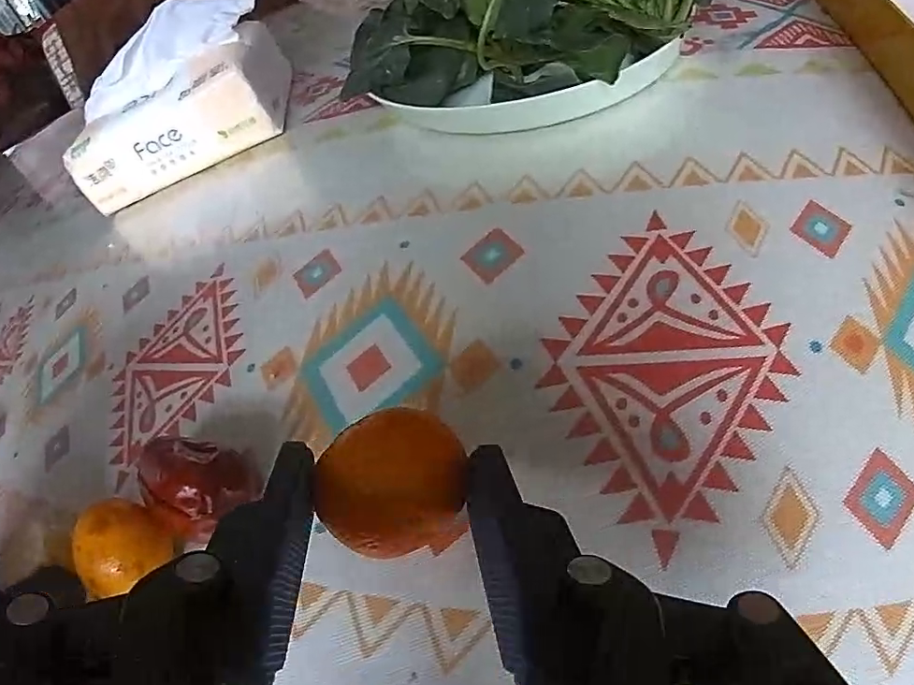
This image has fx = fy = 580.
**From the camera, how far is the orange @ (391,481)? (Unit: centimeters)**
11.4 cm

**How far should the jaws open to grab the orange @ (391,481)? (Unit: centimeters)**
3.4 cm

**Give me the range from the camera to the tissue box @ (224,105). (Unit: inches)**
11.6 in

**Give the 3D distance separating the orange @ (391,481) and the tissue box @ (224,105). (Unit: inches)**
9.9 in

